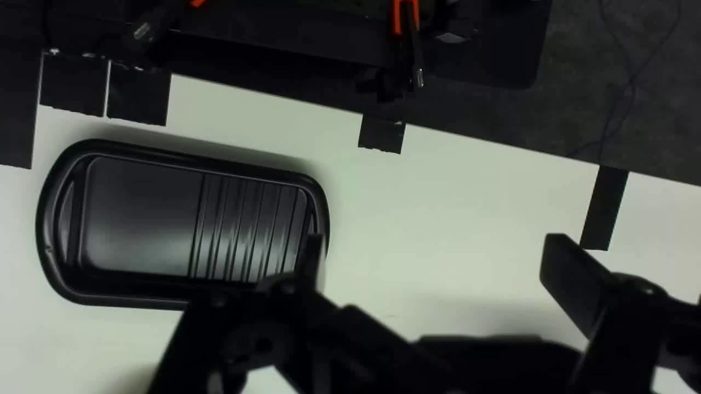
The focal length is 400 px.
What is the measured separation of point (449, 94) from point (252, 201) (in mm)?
1059

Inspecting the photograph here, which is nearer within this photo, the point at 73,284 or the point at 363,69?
the point at 73,284

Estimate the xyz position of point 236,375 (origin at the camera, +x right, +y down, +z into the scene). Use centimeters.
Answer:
(-3.1, 4.7, 10.6)

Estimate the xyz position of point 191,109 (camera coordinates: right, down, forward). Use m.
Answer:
(-0.152, -0.084, 0.381)

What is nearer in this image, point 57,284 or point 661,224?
point 57,284

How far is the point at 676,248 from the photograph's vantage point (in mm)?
584

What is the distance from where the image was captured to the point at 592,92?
1452 mm

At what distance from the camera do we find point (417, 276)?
483 mm

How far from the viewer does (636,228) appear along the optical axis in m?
0.556

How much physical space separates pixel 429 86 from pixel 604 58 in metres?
0.679

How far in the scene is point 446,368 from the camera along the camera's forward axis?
77 mm

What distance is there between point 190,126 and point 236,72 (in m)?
0.098

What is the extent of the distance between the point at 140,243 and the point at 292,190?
0.155 m

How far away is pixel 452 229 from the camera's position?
1.578 feet

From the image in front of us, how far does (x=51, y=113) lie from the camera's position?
1.157 ft

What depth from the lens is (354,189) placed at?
0.439 m

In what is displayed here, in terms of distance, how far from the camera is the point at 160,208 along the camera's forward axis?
0.388 metres

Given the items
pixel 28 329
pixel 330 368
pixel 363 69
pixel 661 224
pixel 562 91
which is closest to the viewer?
pixel 330 368

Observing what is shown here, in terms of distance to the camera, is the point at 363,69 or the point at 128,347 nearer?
the point at 128,347

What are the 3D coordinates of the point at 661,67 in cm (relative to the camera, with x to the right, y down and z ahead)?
(115.3, -49.0, 150.4)

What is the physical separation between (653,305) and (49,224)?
418mm

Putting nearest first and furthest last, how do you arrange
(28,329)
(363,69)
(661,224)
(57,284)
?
(57,284) < (28,329) < (363,69) < (661,224)

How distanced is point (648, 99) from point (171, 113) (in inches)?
68.64
